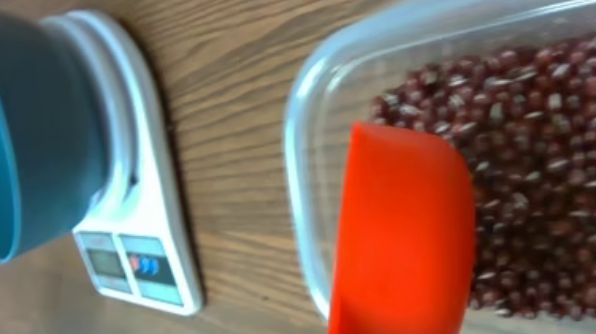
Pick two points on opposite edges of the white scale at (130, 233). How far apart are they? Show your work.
Real size ≈ 21.8 cm
Edge pixels: (83, 11), (147, 306)
Apparent size = √((147 − 83)² + (306 − 11)²) = 302 px
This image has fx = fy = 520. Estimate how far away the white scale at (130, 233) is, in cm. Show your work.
Depth = focal length × real size / apparent size = 520 × 21.8 / 302 = 37.5 cm
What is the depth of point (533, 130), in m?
0.166
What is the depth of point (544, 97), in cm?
16.3
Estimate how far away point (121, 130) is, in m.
0.328
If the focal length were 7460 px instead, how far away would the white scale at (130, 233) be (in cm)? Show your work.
Depth = focal length × real size / apparent size = 7460 × 21.8 / 302 = 538.5 cm
